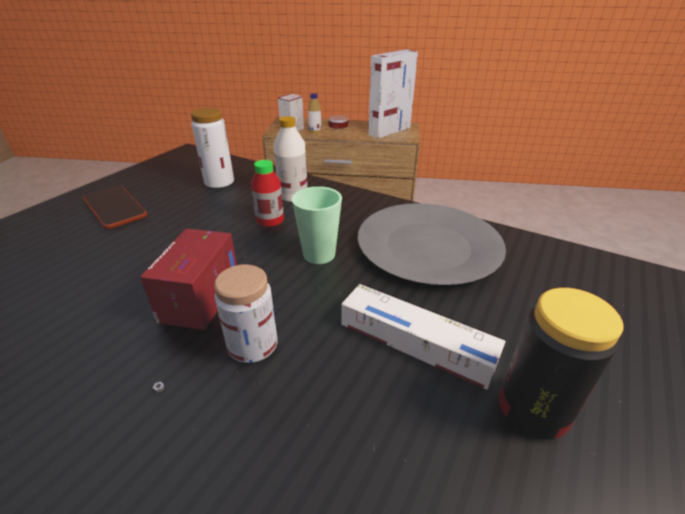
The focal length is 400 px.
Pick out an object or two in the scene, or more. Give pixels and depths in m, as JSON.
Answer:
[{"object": "box", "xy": [423, 335], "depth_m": 0.473}, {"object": "jar", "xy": [212, 147], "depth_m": 0.806}, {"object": "bottle", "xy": [266, 194], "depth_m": 0.704}]

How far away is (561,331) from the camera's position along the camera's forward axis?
334 millimetres

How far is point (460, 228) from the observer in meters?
0.722

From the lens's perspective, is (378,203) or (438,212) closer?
(438,212)

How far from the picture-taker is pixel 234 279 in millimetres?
445

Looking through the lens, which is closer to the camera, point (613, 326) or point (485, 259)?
point (613, 326)

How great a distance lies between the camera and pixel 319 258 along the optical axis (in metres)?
0.641

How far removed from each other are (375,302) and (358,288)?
3.6 centimetres

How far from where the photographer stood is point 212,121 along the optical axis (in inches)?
30.79

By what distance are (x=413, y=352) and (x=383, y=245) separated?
23.1 centimetres

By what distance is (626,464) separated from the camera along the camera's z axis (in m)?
0.390

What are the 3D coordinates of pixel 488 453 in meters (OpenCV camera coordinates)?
(0.144, 0.194, 0.398)

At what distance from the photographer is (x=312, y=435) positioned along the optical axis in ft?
1.356

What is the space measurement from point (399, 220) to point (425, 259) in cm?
11.7

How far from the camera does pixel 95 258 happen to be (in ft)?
2.165

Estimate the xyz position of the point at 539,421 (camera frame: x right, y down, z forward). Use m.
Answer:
(0.190, 0.159, 0.391)

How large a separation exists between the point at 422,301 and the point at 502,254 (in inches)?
6.59

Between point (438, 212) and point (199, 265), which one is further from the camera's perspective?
point (438, 212)
